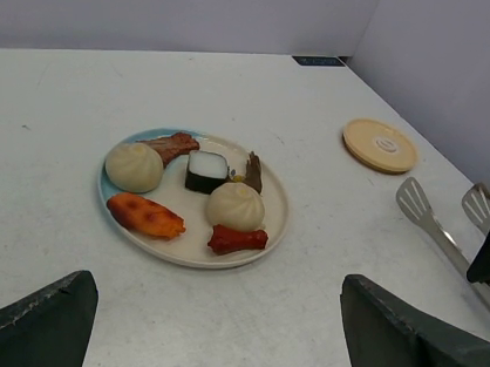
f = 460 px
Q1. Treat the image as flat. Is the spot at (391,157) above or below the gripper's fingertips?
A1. above

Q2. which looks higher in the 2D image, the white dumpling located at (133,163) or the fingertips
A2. the white dumpling located at (133,163)

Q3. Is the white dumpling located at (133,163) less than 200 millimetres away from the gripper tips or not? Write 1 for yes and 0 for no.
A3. 0

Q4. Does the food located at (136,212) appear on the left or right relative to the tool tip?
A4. left

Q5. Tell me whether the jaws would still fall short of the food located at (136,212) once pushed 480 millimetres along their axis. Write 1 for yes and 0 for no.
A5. 0

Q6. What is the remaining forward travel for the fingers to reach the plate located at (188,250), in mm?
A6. 186

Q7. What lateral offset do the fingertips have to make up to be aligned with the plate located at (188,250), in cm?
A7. 3.9 to the left

